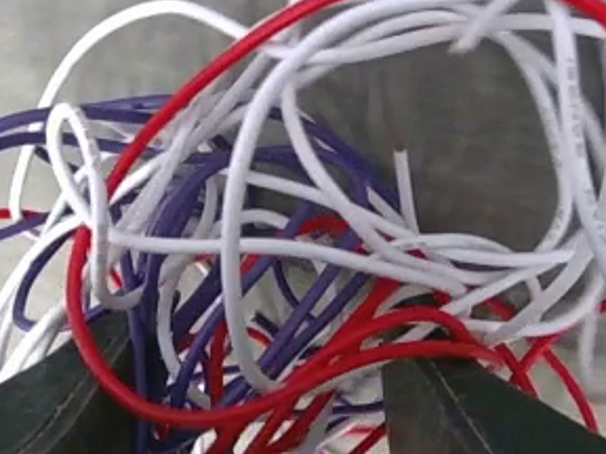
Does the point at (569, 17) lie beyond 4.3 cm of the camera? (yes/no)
yes
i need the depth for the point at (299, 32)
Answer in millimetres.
The point at (299, 32) sits about 106 mm away.
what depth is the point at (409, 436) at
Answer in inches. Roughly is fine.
About 5 in.
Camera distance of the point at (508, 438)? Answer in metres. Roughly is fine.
That's 0.09 m.
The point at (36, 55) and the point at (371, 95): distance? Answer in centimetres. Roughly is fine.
Somewhere around 6 cm.
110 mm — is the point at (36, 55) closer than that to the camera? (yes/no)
no
